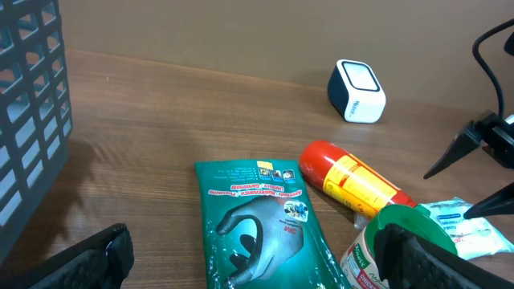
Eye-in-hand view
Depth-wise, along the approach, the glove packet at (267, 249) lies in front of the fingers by 4.3 inches.
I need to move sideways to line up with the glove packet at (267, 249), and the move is 0.3 inches to the right.
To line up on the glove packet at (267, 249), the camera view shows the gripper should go down.
